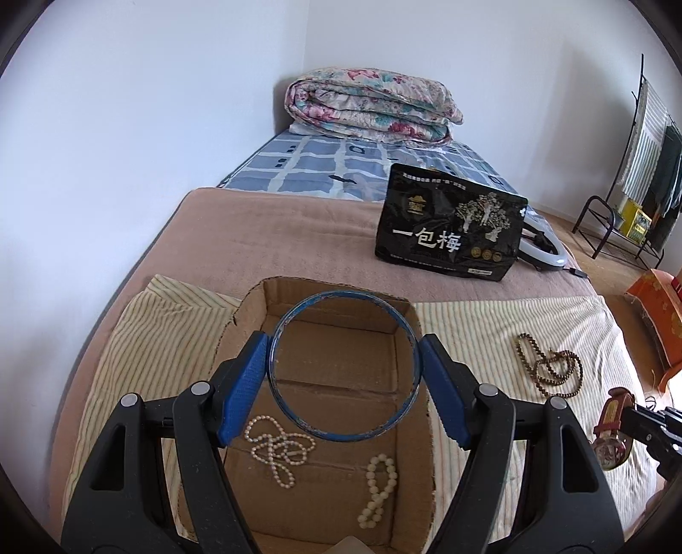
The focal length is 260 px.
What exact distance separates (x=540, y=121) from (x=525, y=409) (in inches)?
77.51

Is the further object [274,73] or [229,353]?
[274,73]

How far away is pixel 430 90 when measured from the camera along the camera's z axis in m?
0.827

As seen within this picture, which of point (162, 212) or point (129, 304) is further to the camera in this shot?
point (162, 212)

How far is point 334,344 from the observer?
0.918 feet

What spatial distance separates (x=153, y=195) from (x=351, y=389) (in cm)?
44.1

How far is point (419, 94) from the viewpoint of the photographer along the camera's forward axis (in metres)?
0.833

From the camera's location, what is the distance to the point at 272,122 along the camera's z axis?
0.920 meters

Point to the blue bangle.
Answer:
(344, 365)

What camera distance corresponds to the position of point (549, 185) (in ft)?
4.775

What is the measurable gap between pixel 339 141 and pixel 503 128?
3.810 feet

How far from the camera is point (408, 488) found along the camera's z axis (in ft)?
0.503

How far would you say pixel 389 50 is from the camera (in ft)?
3.467

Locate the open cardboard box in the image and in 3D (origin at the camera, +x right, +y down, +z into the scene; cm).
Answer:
[251,307], at (-9.1, 3.9, 25.2)

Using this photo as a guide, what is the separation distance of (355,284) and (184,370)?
0.247 metres

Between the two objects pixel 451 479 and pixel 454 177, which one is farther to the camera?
pixel 454 177

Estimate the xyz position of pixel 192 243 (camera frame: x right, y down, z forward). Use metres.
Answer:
(-0.247, -0.040, 0.383)

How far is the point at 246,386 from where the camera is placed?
0.084 m

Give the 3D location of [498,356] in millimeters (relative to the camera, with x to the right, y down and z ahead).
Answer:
(204, 115, 287)

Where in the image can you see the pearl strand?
(276,448)
